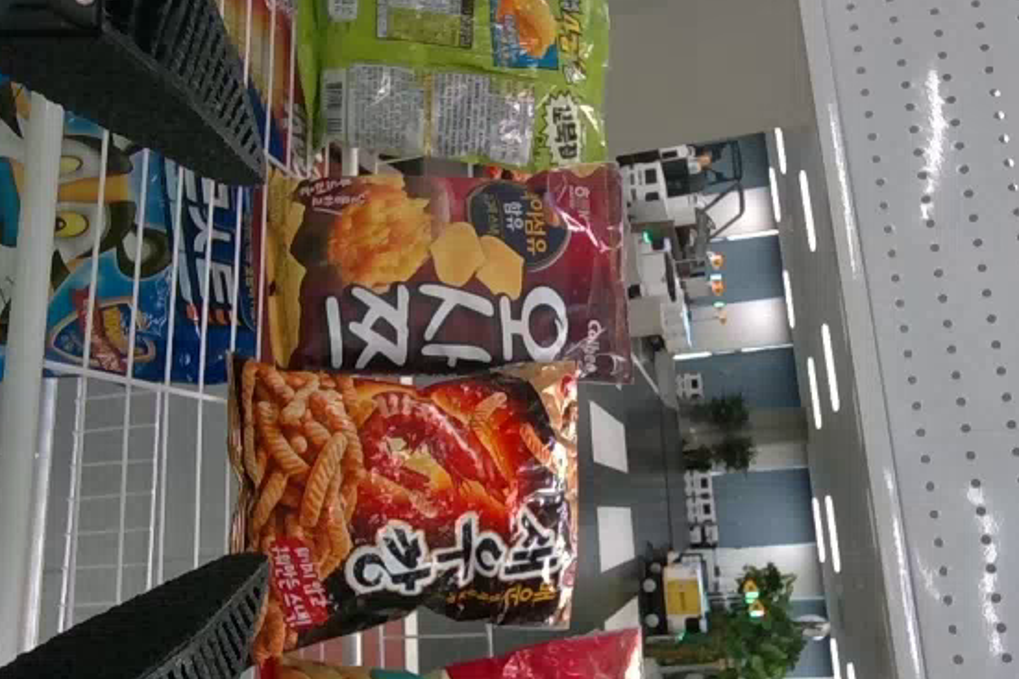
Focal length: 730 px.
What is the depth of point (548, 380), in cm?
45.2
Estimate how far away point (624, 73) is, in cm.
218.5
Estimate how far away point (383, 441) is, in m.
0.40
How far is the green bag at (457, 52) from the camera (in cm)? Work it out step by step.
Real span ~ 21.7 cm
Edges: (300, 36), (605, 68)
Span in the image = sqrt((605 - 300)**2 + (68 - 36)**2) = 307 px
Distance from the camera = focal length * real span / span in the image = 730 * 21.7 / 307 = 51.6 cm
